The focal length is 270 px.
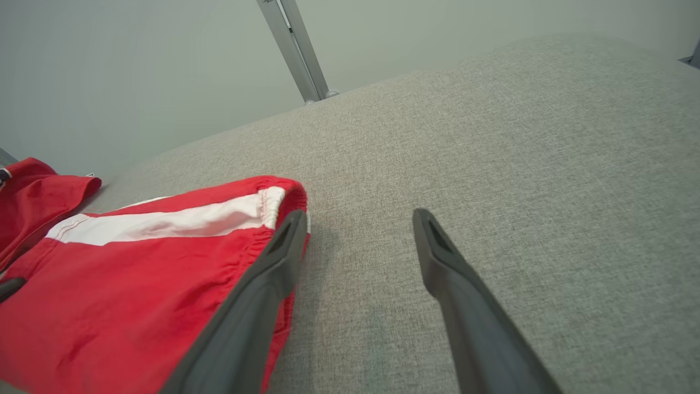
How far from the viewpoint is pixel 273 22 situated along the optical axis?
0.524 m

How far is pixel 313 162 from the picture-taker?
0.799 feet

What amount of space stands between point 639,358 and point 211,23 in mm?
695

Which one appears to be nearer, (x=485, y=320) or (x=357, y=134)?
(x=485, y=320)

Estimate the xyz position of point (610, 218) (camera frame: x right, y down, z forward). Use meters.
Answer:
(0.141, 0.013, 0.141)

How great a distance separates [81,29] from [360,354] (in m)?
0.772

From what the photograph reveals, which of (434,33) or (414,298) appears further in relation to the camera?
(434,33)

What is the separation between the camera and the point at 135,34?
0.518 metres

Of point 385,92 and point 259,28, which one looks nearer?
point 385,92

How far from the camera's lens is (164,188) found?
29.6 cm

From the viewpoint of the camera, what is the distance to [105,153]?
71.3cm

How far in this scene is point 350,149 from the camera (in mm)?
241

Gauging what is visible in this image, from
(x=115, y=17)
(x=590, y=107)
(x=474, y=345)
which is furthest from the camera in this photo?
(x=115, y=17)

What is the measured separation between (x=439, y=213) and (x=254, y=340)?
134 millimetres

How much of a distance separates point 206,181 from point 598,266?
0.311 m

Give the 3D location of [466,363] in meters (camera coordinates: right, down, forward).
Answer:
(0.027, 0.040, 0.062)

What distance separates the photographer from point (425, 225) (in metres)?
0.096

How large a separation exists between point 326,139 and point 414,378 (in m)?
0.205

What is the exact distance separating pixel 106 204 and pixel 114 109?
0.459 m

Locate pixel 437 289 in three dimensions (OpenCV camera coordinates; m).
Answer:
(0.027, 0.029, 0.082)

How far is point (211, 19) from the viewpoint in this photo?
0.512 meters

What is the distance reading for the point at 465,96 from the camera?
252 mm

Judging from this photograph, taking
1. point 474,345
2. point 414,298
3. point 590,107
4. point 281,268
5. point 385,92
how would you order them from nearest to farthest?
point 474,345
point 281,268
point 414,298
point 590,107
point 385,92
